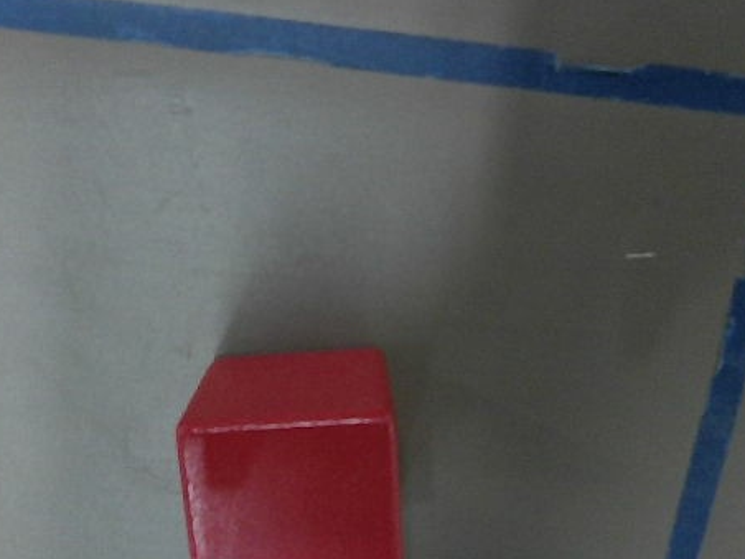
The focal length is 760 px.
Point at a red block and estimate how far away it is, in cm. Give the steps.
Location: (284, 434)
Edges: (183, 489), (397, 476)
Span in pixels = sqrt((397 - 183)^2 + (489 - 476)^2) = 214 px
Real span ≈ 4.7 cm
Depth = focal length * real span / span in pixels = 760 * 4.7 / 214 = 16.7 cm
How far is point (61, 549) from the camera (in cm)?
23.2
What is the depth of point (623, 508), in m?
0.223
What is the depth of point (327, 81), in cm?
19.3
